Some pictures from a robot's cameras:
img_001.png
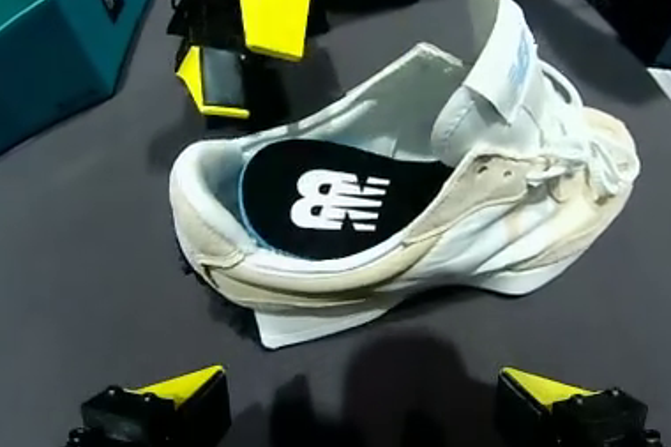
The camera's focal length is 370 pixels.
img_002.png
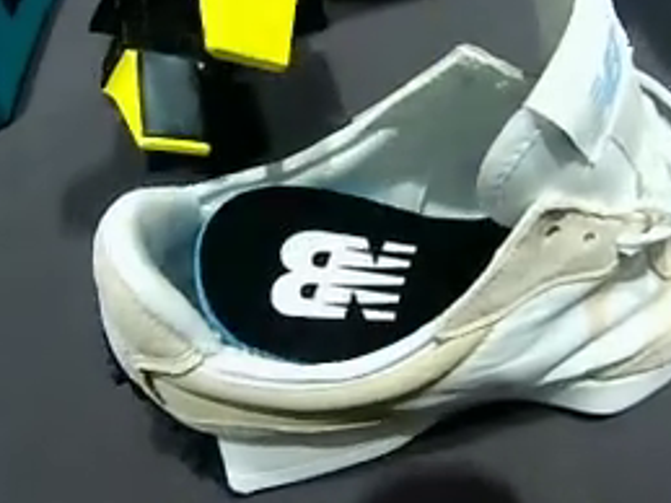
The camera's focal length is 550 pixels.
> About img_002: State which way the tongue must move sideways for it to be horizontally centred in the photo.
left
